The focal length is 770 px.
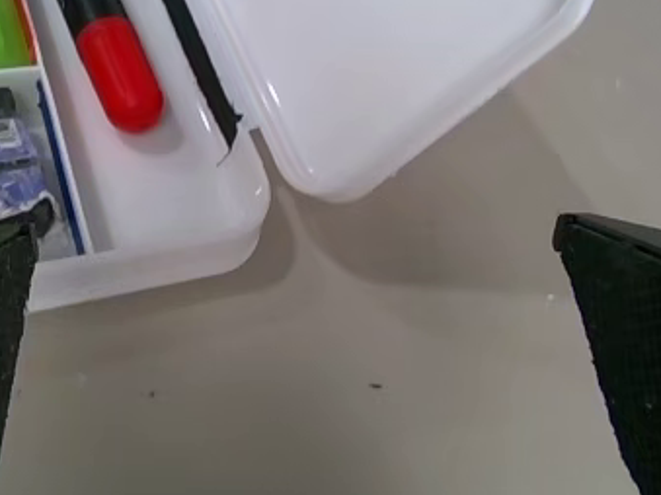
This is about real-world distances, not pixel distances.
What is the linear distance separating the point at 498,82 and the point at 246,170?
0.227 feet

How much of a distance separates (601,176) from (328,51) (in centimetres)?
10.0

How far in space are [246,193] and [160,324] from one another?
0.134 ft

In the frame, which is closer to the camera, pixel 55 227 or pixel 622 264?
pixel 622 264

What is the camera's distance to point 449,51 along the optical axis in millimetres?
174

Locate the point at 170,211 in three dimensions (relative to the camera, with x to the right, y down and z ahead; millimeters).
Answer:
(-41, -9, 194)

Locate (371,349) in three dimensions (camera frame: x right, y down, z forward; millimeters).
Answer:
(9, 24, 192)

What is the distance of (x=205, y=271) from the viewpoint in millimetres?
186

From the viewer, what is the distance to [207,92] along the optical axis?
0.21 metres

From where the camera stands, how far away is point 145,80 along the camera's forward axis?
0.20 m

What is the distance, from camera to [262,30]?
215mm

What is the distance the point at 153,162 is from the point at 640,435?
0.15 meters

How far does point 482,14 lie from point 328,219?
69mm

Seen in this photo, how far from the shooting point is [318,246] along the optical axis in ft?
0.68

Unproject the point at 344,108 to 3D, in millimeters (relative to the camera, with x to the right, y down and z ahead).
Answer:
(3, -35, 191)

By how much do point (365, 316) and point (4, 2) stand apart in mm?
130

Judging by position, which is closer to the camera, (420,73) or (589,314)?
(589,314)

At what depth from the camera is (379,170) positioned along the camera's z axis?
18.1cm

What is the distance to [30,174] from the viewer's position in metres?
0.17

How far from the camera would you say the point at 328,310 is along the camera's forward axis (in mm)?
195

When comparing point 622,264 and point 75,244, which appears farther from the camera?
point 75,244
